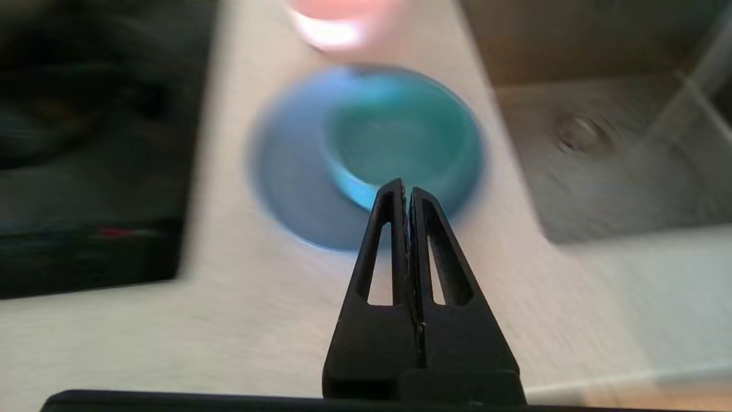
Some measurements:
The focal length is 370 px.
Query: Depth of the wide grey-blue round plate @ <288, 188> from the viewer?
Options: 306 millimeters | 446 millimeters | 652 millimeters
Result: 306 millimeters
Query: Distance from the wide grey-blue round plate @ <288, 188> to the spot at pixel <86, 252>?
Options: 160 millimeters | 348 millimeters
Result: 160 millimeters
Query: Tell me how far into the scene the spot at pixel <21, 107> sits, measured from the camera.
Options: 186 millimeters | 371 millimeters
Result: 371 millimeters
Query: Work out how far the spot at pixel <21, 107> is from the spot at pixel <86, 217>.
Options: 369 millimeters | 178 millimeters
Result: 178 millimeters
